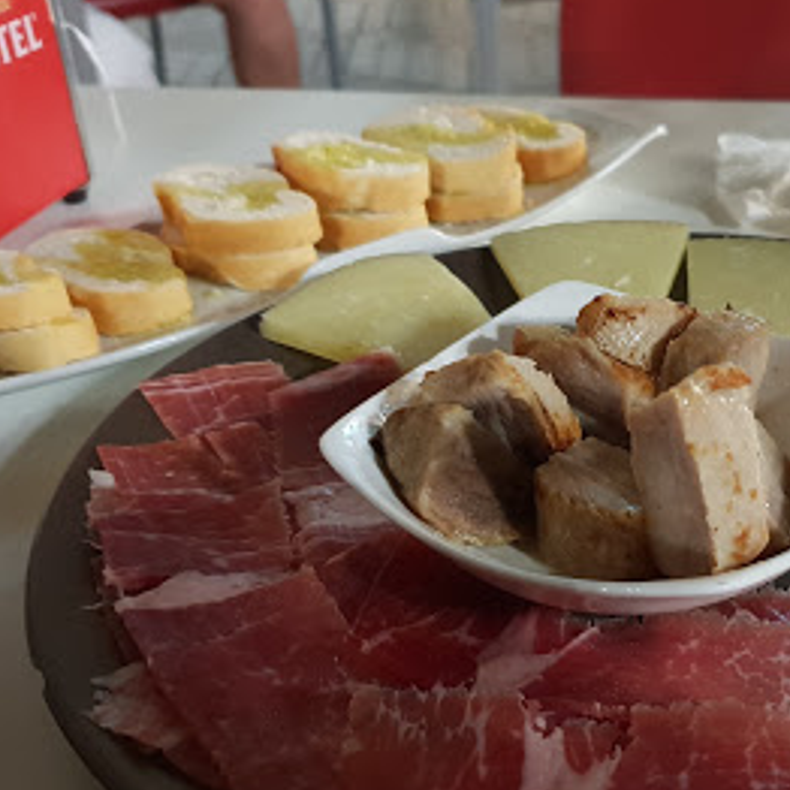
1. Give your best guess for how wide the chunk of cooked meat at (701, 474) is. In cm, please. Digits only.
3.0
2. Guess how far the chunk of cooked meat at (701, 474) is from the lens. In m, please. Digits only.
0.412
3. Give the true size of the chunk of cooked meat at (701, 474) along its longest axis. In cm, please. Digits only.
4.8
